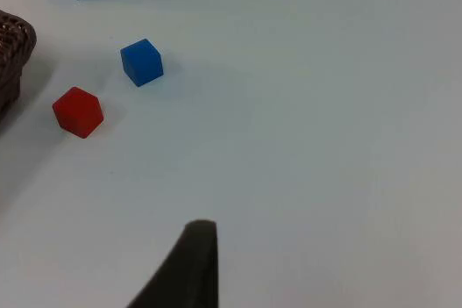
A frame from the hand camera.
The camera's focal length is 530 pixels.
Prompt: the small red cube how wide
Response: 4.0 centimeters

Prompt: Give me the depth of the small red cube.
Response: 46.4 centimeters

